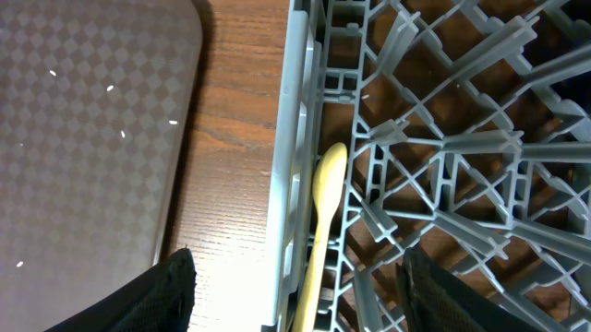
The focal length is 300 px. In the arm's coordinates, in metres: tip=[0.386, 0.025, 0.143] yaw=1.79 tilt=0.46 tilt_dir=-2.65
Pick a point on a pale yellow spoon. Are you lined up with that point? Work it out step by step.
Pale yellow spoon: pixel (327, 187)
Going straight down, the gripper lands at: (315, 215)
Error right in the picture ≈ 0.009 m
Error up in the picture ≈ 0.021 m
Picture right, in the arm's axes = (cos(yaw), sin(yaw)) = (cos(1.79), sin(1.79)) = (-0.217, 0.976)
Picture up, in the arm's axes = (-sin(yaw), cos(yaw)) = (-0.976, -0.217)
Move = error right · picture right + error up · picture up = 0.009 · (-0.217, 0.976) + 0.021 · (-0.976, -0.217) = (-0.022, 0.004) m
Goal = tip + move = (0.386, 0.025) + (-0.022, 0.004) = (0.364, 0.029) m
Length of the move = √((-0.022)² + 0.004²) = 0.022 m
Lined up (within 0.02 m)? 0.022 ≥ 0.02, so no
